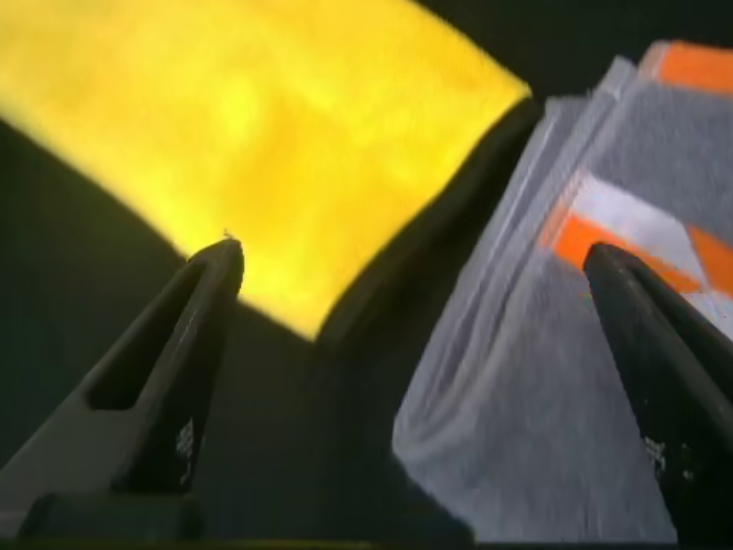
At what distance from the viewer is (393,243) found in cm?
20.6

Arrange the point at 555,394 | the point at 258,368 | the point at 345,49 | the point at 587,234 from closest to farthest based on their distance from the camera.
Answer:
the point at 555,394 < the point at 587,234 < the point at 258,368 < the point at 345,49

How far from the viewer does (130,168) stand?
232 millimetres

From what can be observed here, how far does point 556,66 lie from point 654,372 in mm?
170

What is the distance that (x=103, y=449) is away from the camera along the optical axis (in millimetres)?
72

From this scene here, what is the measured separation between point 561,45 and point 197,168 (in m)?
0.174

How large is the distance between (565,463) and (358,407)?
0.084 metres

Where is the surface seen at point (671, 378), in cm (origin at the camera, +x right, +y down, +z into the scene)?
(5.6, 1.9, 8.8)

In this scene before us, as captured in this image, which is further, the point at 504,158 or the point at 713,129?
the point at 504,158

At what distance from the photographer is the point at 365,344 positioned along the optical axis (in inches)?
8.00

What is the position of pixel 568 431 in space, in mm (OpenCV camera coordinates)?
(59, 46, 143)

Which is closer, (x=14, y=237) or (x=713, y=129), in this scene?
(x=713, y=129)

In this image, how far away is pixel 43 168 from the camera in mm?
240

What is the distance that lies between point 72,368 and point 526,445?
0.612ft

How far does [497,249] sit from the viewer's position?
173mm

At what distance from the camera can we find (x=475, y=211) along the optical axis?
0.208 meters

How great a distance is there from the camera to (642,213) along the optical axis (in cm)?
16.9
